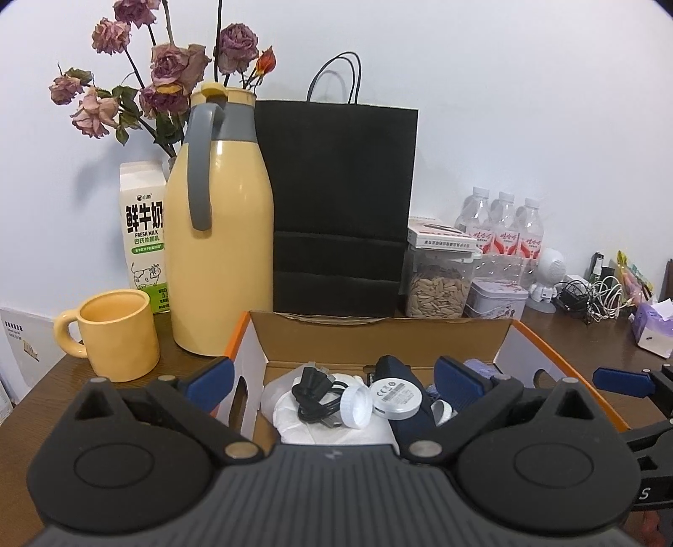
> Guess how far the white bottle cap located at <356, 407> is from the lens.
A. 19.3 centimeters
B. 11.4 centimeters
A
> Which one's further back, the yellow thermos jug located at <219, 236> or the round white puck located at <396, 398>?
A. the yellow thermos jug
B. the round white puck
A
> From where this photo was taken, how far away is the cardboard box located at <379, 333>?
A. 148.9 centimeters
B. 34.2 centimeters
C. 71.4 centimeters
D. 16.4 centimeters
B
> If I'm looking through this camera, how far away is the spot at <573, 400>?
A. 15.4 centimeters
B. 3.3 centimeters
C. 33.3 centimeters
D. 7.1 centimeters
D
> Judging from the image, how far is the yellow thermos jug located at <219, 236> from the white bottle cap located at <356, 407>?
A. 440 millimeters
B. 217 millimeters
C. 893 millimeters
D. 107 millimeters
B
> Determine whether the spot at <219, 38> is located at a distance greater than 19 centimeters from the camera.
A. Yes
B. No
A
